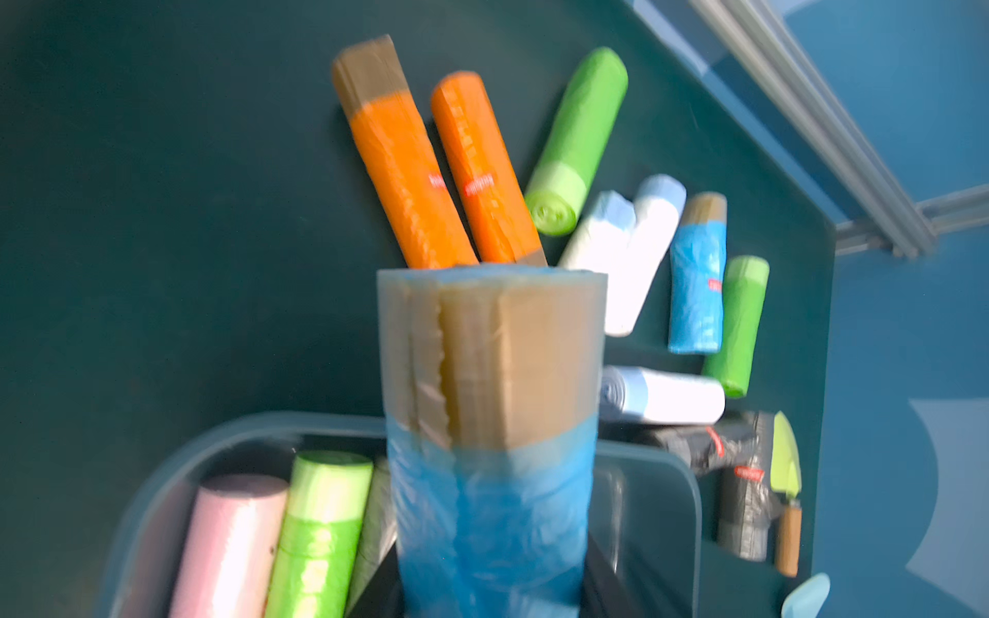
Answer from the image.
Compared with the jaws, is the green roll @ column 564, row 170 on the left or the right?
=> Right, no doubt.
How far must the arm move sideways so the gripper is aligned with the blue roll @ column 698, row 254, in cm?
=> 20.2cm right, approximately.
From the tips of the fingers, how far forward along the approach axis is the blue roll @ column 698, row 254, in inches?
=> 10.4in from the fingertips.
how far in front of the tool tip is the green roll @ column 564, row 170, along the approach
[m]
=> Something like 0.221m.
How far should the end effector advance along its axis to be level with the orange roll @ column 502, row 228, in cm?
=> Estimated 17.7cm.
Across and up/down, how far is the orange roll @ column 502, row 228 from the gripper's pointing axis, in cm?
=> You'd move 1.0cm right and 3.9cm up.
